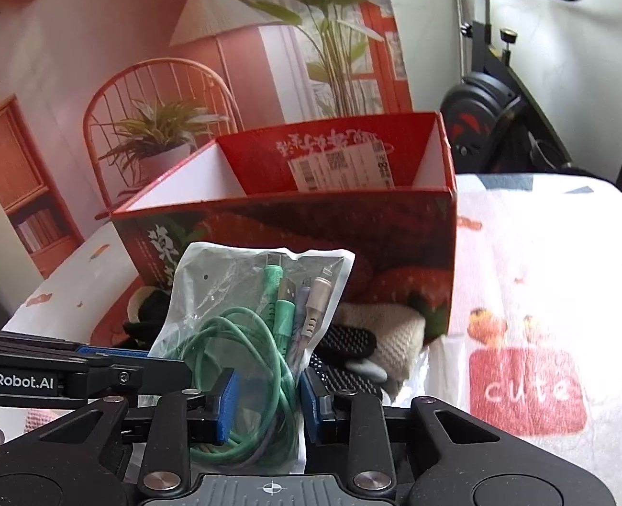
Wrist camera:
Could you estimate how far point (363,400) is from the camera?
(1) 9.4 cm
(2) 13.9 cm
(1) 9.4 cm
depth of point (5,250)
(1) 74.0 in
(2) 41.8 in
(2) 41.8 in
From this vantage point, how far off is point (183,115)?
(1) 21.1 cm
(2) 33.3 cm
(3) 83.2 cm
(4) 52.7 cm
(3) 83.2 cm
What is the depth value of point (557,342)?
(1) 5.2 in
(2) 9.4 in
(2) 9.4 in
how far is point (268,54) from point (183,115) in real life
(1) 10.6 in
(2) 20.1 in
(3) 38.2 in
(1) 10.6 in
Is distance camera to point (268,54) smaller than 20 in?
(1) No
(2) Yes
(1) No
